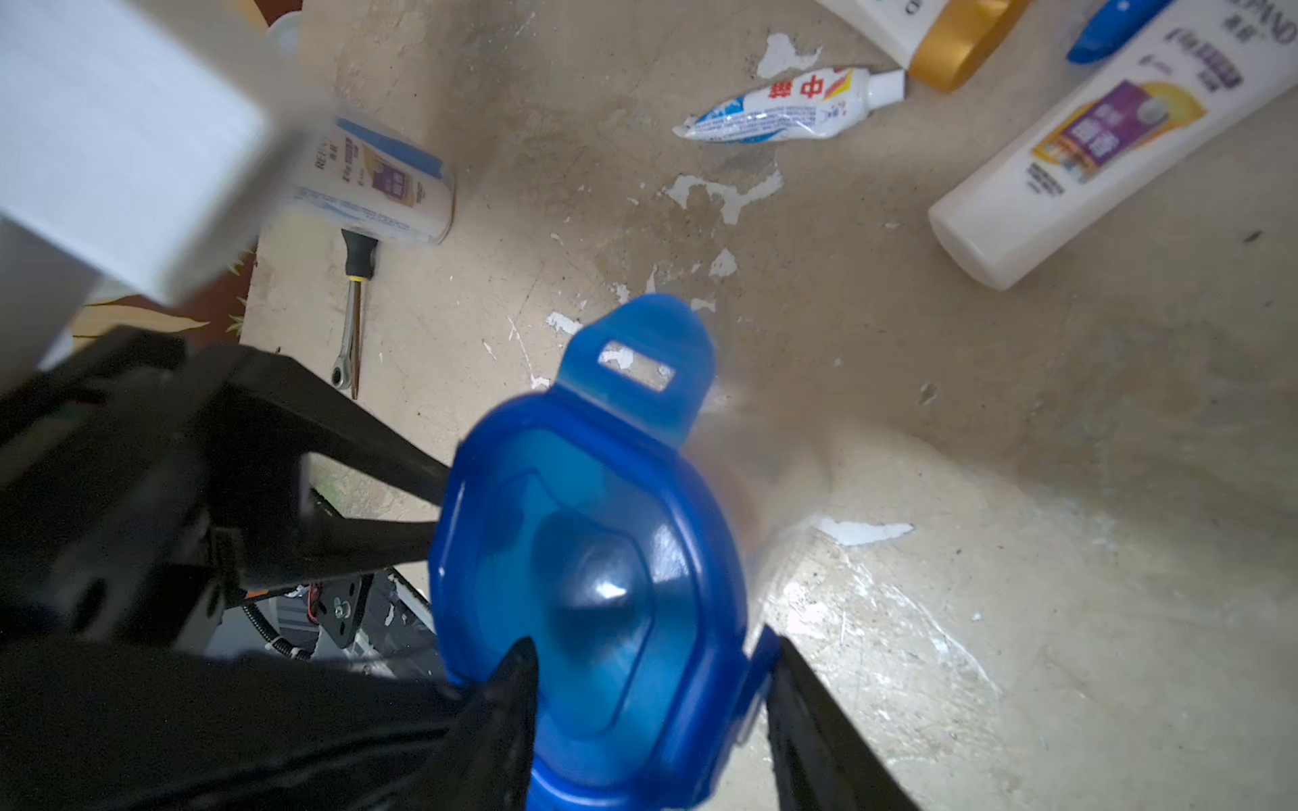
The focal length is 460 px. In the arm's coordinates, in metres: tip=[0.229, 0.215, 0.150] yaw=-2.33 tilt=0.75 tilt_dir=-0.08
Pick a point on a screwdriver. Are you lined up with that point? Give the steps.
Screwdriver: pixel (354, 317)
Spot straight below the gripper: (648, 664)
Error right in the picture ≈ -0.375 m
Error up in the picture ≈ 0.148 m
Picture right, in the arm's axes = (cos(yaw), sin(yaw)) = (cos(-2.33), sin(-2.33)) = (-0.688, -0.725)
Picture up, in the arm's axes = (-sin(yaw), cos(yaw)) = (0.725, -0.688)
Move = error right × picture right + error up × picture up = -0.375 × (-0.688, -0.725) + 0.148 × (0.725, -0.688) = (0.365, 0.170) m
New position = tip + move = (0.229, 0.215) + (0.365, 0.170) = (0.594, 0.385) m
Distance to move = √(0.365² + 0.170²) = 0.403 m
Lined up (within 0.02 m)? 0.403 ≥ 0.02, so no
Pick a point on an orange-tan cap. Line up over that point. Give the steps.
Orange-tan cap: pixel (933, 36)
Spot straight below the gripper: (648, 664)
Error right in the picture ≈ 0.062 m
Error up in the picture ≈ 0.191 m
Picture right, in the arm's axes = (cos(yaw), sin(yaw)) = (cos(-2.33), sin(-2.33)) = (-0.688, -0.725)
Picture up, in the arm's axes = (-sin(yaw), cos(yaw)) = (0.725, -0.688)
Move = error right × picture right + error up × picture up = 0.062 × (-0.688, -0.725) + 0.191 × (0.725, -0.688) = (0.096, -0.176) m
New position = tip + move = (0.229, 0.215) + (0.096, -0.176) = (0.325, 0.039) m
Distance to move = √(0.096² + (-0.176)²) = 0.200 m
Lined up before the move (within 0.02 m)? 0.200 ≥ 0.02, so no
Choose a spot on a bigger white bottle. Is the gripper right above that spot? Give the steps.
Bigger white bottle: pixel (1095, 140)
Spot straight below the gripper: (648, 664)
Error right in the picture ≈ 0.104 m
Error up in the picture ≈ 0.136 m
Picture right, in the arm's axes = (cos(yaw), sin(yaw)) = (cos(-2.33), sin(-2.33)) = (-0.688, -0.725)
Picture up, in the arm's axes = (-sin(yaw), cos(yaw)) = (0.725, -0.688)
Move = error right × picture right + error up × picture up = 0.104 × (-0.688, -0.725) + 0.136 × (0.725, -0.688) = (0.027, -0.169) m
New position = tip + move = (0.229, 0.215) + (0.027, -0.169) = (0.256, 0.046) m
Distance to move = √(0.027² + (-0.169)²) = 0.171 m
Lined up (within 0.02 m)? 0.171 ≥ 0.02, so no
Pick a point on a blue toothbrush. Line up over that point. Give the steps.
Blue toothbrush: pixel (1110, 28)
Spot straight below the gripper: (648, 664)
Error right in the picture ≈ 0.114 m
Error up in the picture ≈ 0.178 m
Picture right, in the arm's axes = (cos(yaw), sin(yaw)) = (cos(-2.33), sin(-2.33)) = (-0.688, -0.725)
Picture up, in the arm's axes = (-sin(yaw), cos(yaw)) = (0.725, -0.688)
Move = error right × picture right + error up × picture up = 0.114 × (-0.688, -0.725) + 0.178 × (0.725, -0.688) = (0.051, -0.205) m
New position = tip + move = (0.229, 0.215) + (0.051, -0.205) = (0.280, 0.010) m
Distance to move = √(0.051² + (-0.205)²) = 0.211 m
Lined up before the move (within 0.02 m)? 0.211 ≥ 0.02, so no
